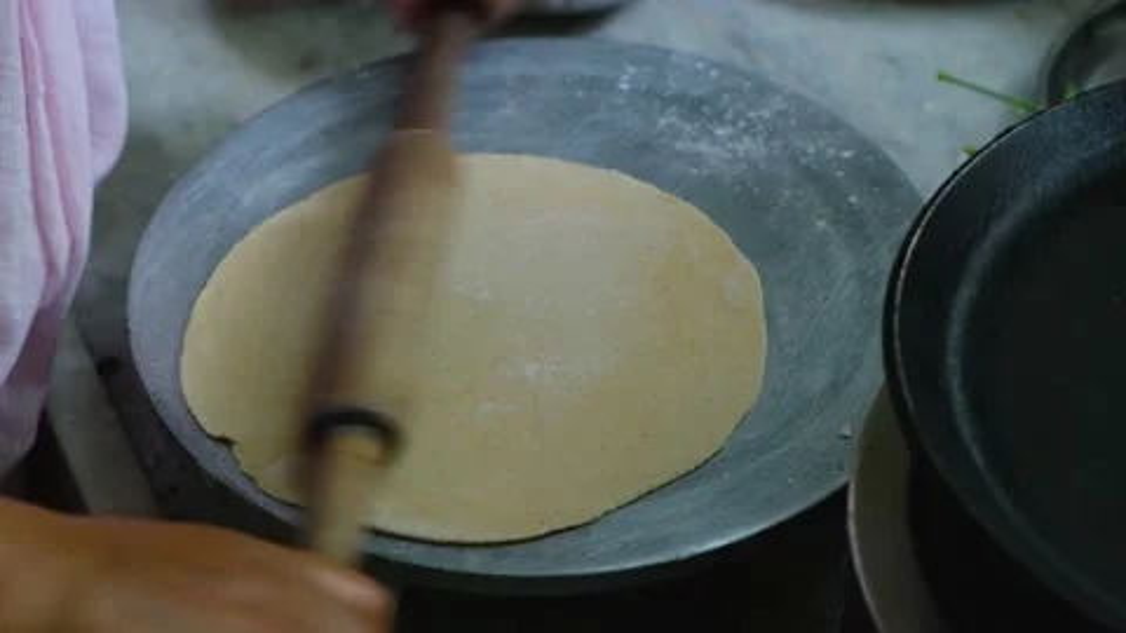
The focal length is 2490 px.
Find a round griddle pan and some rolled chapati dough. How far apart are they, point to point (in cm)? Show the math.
Round griddle pan: at (650, 139), depth ≈ 93.3 cm
Rolled chapati dough: at (510, 348), depth ≈ 85.9 cm
Difference in the image plane ≈ 9.3 cm
Depth difference = 93.3 − 85.9 = 7.4 cm
Straight-line distance = √(difference in the image plane² + depth difference²) = √(9.3² + 7.4²) = 11.9 cm
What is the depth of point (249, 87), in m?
0.998
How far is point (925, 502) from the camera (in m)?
0.681
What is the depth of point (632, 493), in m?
0.813
